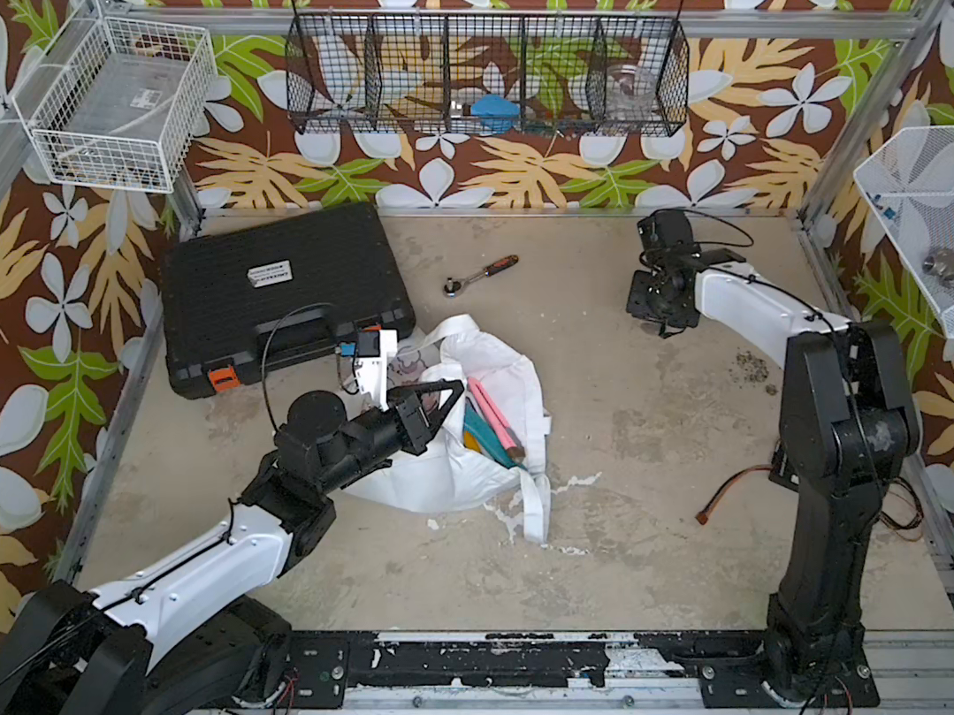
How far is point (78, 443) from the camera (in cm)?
91.2
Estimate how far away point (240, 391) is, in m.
0.998
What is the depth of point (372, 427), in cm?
70.6
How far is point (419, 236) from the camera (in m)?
1.205
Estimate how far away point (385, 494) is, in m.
0.862
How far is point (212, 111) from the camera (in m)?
1.098
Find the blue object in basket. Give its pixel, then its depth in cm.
(498, 113), 96.1 cm
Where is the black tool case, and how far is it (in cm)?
(240, 302), 99.6 cm
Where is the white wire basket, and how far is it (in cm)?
(119, 101), 86.5 cm
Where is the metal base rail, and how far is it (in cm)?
(377, 671), 76.7 cm
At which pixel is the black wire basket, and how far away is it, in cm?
(380, 77), 100.7 cm
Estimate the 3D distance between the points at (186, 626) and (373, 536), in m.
0.382
